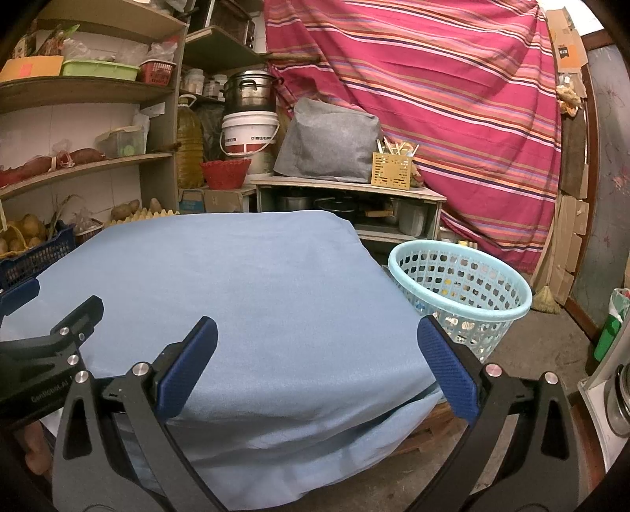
> Compute the norm of the vector from the spot at pixel (188, 186) to the spot at pixel (490, 245). (in millimeters)
1673 millimetres
> More than 300 millimetres between the camera and the basket at (461, 292)? Yes or no?
yes
> What's the distance from my viewpoint to the spot at pixel (490, 245)? (in millimeters)
1162 millimetres
> Depth of the spot at pixel (156, 256) from the viewer? (in millimeters)
384 millimetres
> How much distance separates the camera from the spot at pixel (382, 56)? (in millimeters)
935 millimetres
> How far apart, point to point, are the basket at (461, 292) and the spot at pixel (156, 256)? (in millimeters)
606 millimetres
> ok so the spot at pixel (184, 93) and the spot at pixel (424, 184), which one is further away from the camera in this shot
the spot at pixel (424, 184)
> Give the depth of the spot at pixel (188, 186) relative to the camera. (in millimeters)
1031 millimetres
